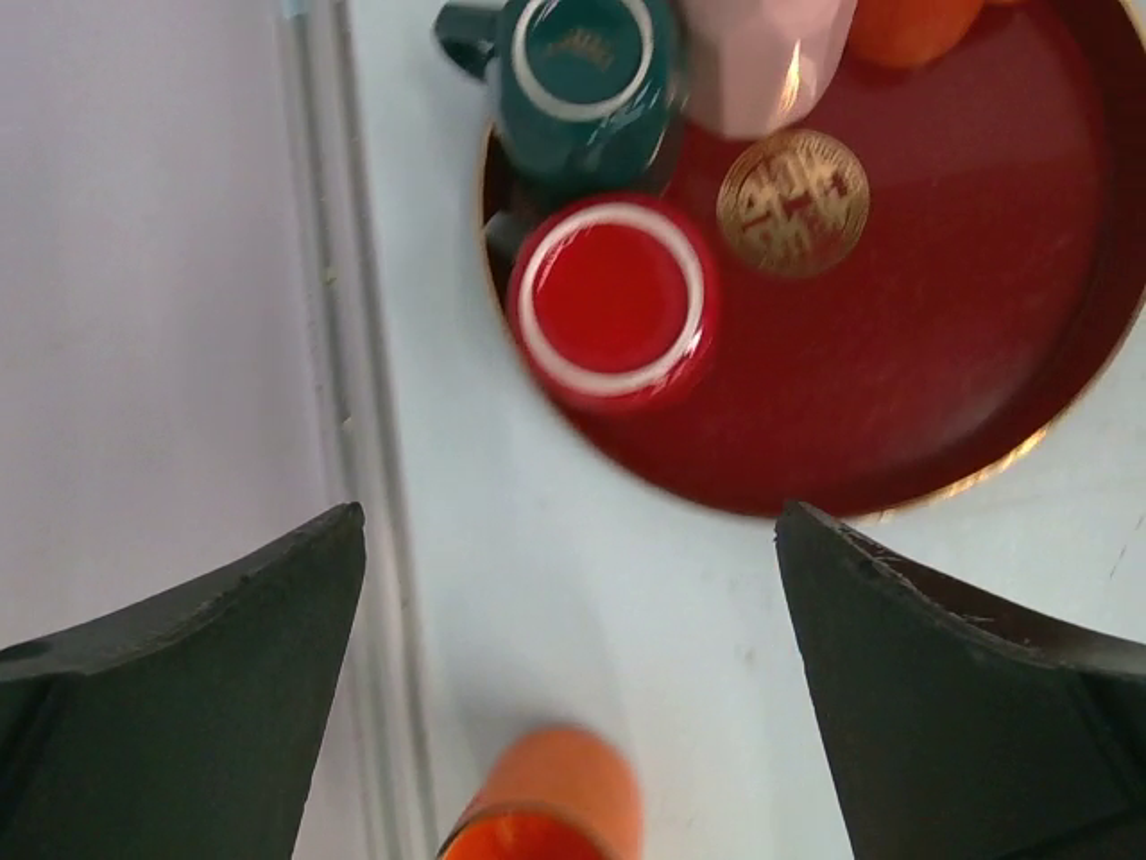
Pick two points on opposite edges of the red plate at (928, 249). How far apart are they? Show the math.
Real size ~ 18.7 cm
Edges: (813, 113), (945, 488)
Size in pixels = sqrt((945 - 813)**2 + (488 - 113)**2) = 398 px
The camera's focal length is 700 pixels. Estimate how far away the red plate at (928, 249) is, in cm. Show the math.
Depth = focal length * real size / size in pixels = 700 * 18.7 / 398 = 32.9 cm
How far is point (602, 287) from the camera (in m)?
0.27
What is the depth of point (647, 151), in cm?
25.8
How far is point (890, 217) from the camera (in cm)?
32.9
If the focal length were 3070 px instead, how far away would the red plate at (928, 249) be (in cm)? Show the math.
Depth = focal length * real size / size in pixels = 3070 * 18.7 / 398 = 144.2 cm
